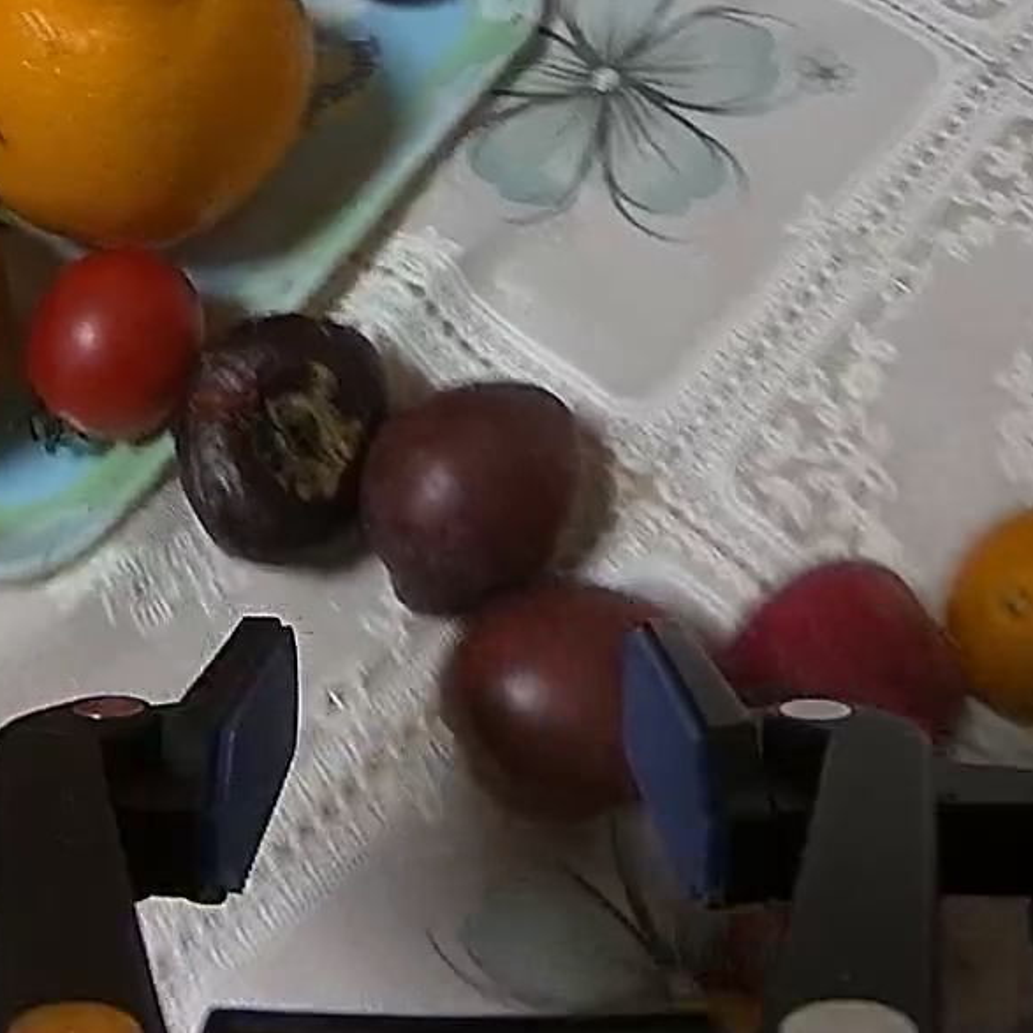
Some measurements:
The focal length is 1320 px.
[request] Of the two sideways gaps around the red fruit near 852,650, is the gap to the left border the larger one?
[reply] yes
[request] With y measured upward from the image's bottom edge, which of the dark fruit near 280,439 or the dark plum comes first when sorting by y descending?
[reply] the dark fruit
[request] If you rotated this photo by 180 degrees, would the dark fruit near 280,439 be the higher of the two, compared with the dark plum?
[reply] no
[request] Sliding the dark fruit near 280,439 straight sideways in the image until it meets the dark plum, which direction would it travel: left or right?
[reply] right
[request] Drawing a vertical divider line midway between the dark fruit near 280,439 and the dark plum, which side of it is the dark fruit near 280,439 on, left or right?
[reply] left
